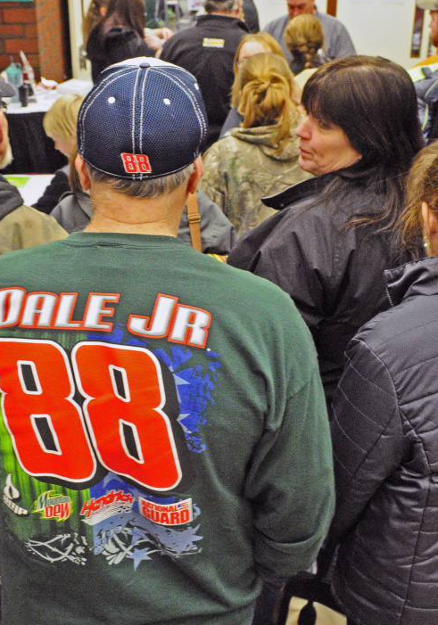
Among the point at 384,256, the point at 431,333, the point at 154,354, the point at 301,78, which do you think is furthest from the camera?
the point at 301,78

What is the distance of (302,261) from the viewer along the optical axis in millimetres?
1490

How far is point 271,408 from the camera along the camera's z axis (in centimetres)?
93

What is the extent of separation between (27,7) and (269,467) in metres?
4.72

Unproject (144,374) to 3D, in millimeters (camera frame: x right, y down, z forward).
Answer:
(-95, 79, 904)

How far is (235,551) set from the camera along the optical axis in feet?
3.40

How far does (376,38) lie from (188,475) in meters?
7.10

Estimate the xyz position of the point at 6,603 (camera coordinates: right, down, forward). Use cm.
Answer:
(-31, 43, 107)

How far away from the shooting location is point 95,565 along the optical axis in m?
0.98

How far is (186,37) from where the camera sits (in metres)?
3.57

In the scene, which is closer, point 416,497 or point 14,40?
point 416,497

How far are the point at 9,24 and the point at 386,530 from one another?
4.72 meters

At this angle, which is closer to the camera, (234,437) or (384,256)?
(234,437)

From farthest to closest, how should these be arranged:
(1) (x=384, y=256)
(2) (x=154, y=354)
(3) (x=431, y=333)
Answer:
(1) (x=384, y=256)
(3) (x=431, y=333)
(2) (x=154, y=354)

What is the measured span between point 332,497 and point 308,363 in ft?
0.75

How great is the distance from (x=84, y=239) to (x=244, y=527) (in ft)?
1.55

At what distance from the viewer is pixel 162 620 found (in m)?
1.00

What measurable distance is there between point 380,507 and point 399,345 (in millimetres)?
293

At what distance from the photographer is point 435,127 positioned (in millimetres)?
2364

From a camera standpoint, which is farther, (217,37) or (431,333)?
(217,37)

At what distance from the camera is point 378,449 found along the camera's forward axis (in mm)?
1125

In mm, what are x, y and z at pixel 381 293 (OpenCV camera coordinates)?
(350, -41, 1518)

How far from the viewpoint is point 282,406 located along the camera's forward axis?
0.94 m
